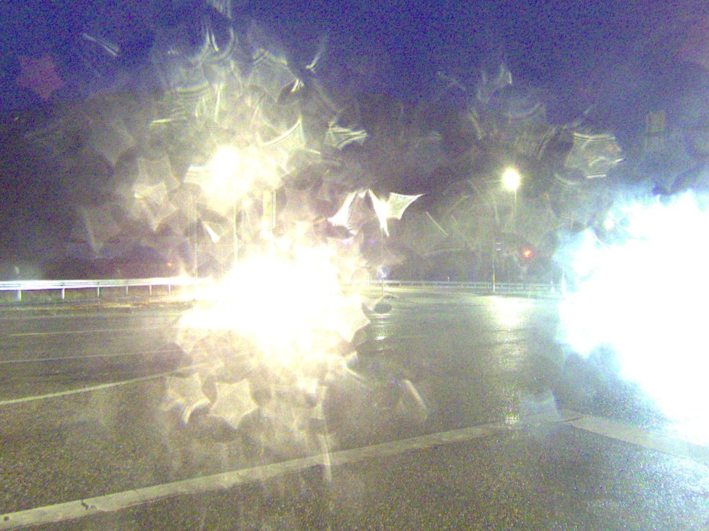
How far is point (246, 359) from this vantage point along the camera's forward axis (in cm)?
832

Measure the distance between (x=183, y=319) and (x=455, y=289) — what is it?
24.9 m

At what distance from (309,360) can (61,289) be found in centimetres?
1766

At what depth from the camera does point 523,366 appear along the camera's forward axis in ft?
27.3

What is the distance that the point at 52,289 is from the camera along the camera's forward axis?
2308 cm

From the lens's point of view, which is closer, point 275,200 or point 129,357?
point 129,357

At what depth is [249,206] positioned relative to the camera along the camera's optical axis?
19.1 m

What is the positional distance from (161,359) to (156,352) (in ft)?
1.62

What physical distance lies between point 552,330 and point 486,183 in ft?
78.2

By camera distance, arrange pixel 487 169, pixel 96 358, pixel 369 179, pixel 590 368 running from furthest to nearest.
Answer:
pixel 487 169, pixel 369 179, pixel 590 368, pixel 96 358

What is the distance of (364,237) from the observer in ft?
83.8

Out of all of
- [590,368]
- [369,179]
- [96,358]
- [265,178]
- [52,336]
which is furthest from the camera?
[369,179]

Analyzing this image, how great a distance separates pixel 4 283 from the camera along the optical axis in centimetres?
1981

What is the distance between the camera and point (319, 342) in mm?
9982

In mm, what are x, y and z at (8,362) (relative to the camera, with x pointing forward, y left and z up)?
(7550, 4528, -1217)

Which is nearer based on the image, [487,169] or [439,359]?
[439,359]

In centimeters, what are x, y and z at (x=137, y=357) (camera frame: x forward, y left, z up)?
(821, 304, -124)

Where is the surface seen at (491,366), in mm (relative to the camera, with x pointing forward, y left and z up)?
(8287, -1803, -1292)

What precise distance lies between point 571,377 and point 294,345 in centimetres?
405

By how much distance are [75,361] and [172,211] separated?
11.7 meters

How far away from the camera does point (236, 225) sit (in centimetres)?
1950

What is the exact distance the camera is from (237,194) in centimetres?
1954

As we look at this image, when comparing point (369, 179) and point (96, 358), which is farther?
point (369, 179)
